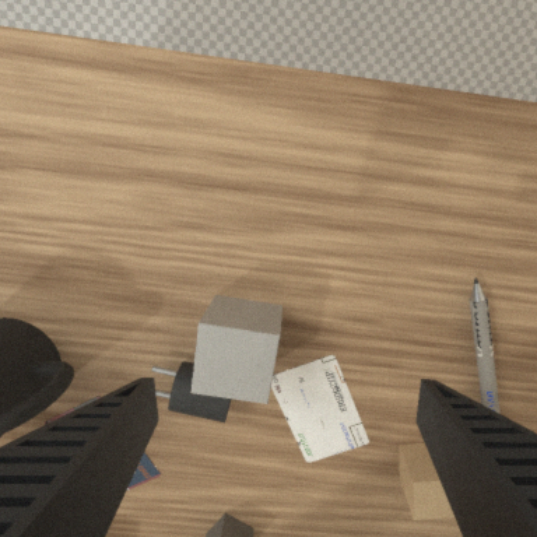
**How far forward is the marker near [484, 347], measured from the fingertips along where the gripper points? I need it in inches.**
4.6 in

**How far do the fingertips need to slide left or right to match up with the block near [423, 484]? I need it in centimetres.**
9.4 cm to the right

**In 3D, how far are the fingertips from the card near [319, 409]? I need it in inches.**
6.4 in

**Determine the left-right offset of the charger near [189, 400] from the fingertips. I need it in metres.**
0.070 m to the left

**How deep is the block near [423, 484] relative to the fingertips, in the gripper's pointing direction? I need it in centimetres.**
9.3 cm

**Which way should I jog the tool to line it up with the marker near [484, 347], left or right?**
right

